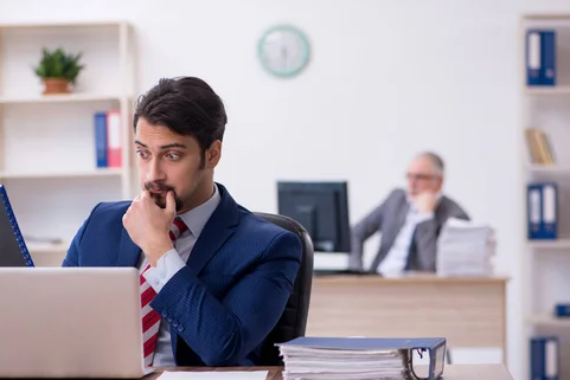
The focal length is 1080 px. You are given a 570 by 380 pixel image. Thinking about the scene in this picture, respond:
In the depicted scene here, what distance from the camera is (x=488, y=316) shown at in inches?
192

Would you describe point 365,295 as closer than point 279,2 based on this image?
Yes

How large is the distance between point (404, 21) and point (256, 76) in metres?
0.91

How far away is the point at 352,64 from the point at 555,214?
1.44 m

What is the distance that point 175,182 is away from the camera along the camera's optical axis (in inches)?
91.9

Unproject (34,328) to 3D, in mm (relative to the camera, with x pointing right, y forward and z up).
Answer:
(-439, 1889, -244)

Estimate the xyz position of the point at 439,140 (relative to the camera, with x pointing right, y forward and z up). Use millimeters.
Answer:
(891, 6230, 288)

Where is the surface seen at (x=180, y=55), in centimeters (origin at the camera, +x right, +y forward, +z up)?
(-61, 633, 79)

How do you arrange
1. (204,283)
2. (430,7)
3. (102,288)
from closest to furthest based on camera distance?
(102,288)
(204,283)
(430,7)

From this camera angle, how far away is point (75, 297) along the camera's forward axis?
1.86 meters

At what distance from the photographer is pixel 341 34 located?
627cm

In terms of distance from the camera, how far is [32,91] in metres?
6.35

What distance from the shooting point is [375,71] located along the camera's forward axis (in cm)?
625

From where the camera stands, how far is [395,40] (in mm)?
6247

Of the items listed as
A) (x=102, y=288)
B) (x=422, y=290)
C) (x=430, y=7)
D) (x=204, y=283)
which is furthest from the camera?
(x=430, y=7)

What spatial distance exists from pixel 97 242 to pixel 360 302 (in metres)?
2.66

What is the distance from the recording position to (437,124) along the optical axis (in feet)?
20.4

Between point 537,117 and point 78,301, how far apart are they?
4.78 meters

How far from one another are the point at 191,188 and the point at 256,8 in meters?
4.08

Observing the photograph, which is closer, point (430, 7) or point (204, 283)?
point (204, 283)

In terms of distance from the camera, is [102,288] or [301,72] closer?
[102,288]

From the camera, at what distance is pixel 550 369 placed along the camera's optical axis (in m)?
5.96

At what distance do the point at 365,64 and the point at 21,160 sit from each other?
210cm
